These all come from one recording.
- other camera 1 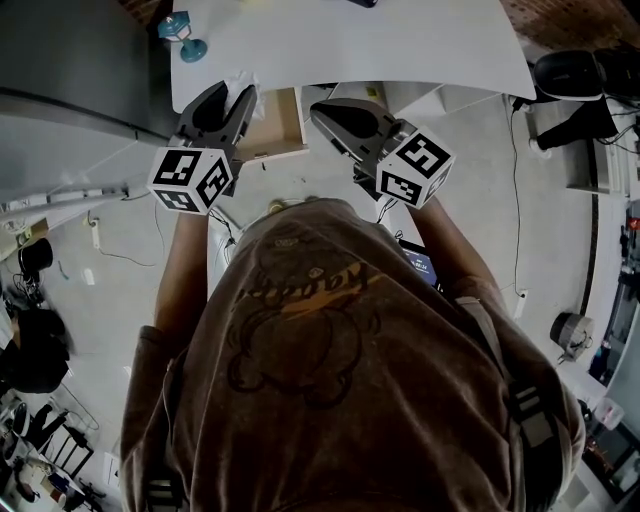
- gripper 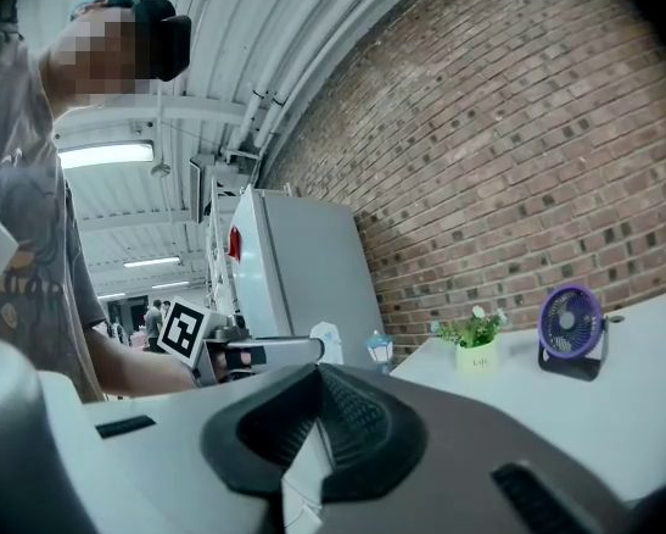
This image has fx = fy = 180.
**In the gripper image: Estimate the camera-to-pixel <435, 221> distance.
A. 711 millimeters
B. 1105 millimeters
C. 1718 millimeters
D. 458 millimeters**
A

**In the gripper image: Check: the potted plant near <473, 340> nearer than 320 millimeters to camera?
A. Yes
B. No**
B

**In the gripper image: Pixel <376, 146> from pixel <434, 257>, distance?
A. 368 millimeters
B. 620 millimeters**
B

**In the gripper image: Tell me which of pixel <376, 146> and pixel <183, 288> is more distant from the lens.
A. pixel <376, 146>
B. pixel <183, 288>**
B

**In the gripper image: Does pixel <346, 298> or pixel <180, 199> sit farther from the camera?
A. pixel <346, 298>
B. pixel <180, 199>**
B

